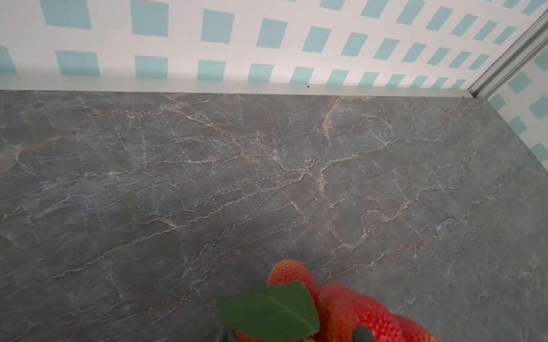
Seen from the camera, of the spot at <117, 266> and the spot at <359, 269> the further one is the spot at <359, 269>.
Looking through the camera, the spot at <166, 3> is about 25.5 cm away.
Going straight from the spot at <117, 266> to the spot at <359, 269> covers 18.1 cm.
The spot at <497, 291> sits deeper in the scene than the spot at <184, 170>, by 3.9 cm.
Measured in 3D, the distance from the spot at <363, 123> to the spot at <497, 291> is 22.0 cm.
